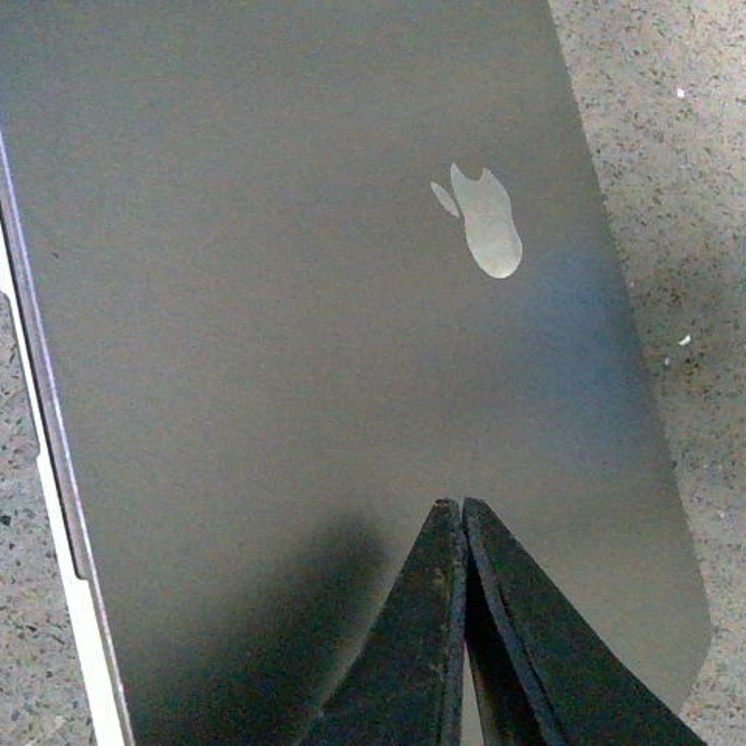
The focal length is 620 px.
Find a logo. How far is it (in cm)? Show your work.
Location: (501, 241)
Endpoints: (454, 165), (516, 267)
Span in pixels = sqrt((516 - 454)^2 + (267 - 165)^2) = 119 px
Actual span ≈ 3.1 cm
Depth = focal length * actual span / span in pixels = 620 * 3.1 / 119 = 16.2 cm
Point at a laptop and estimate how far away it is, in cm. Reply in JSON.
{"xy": [314, 280], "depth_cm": 10.8}
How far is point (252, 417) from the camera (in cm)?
9.4
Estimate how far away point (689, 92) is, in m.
0.265
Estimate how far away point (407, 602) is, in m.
0.072
